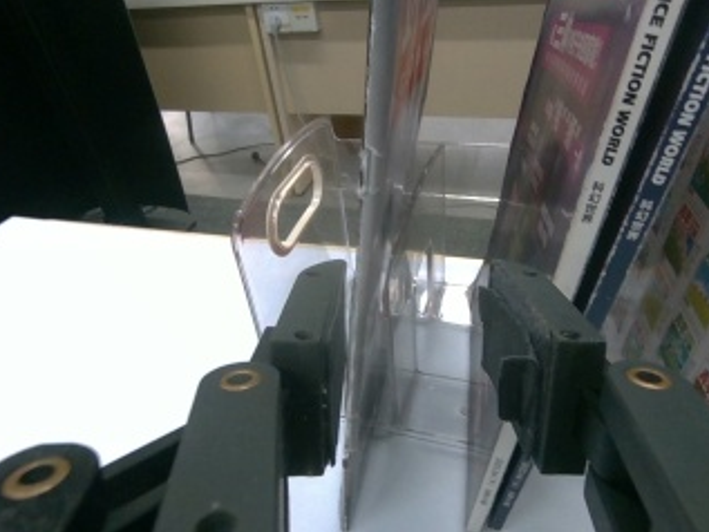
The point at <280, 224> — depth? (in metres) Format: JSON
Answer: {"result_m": 0.287}
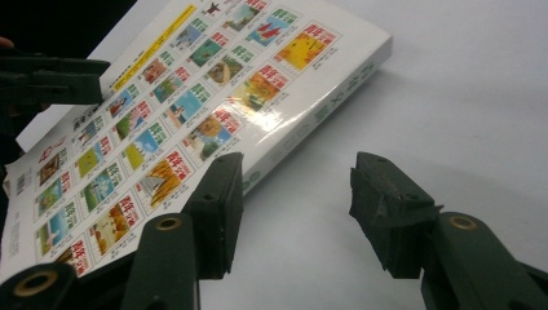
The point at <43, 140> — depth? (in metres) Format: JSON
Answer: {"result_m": 0.243}
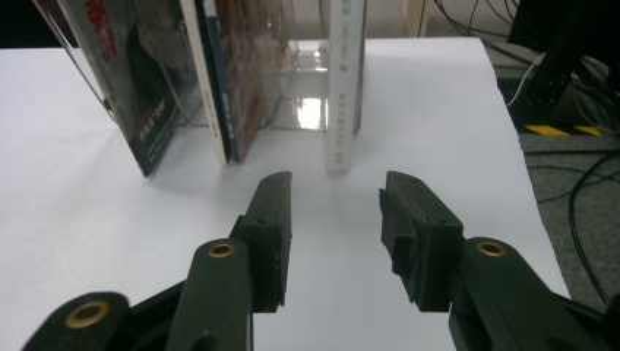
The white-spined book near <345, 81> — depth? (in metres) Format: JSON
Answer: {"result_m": 0.187}
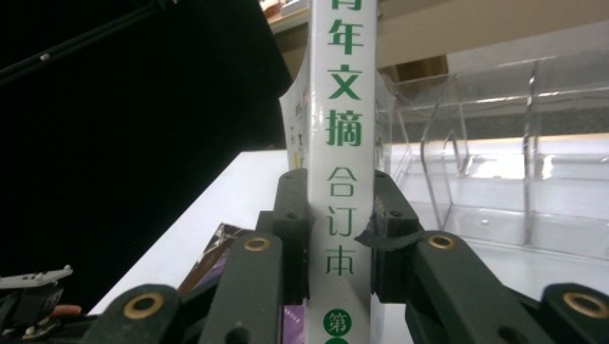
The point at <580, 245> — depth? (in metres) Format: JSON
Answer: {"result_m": 0.278}
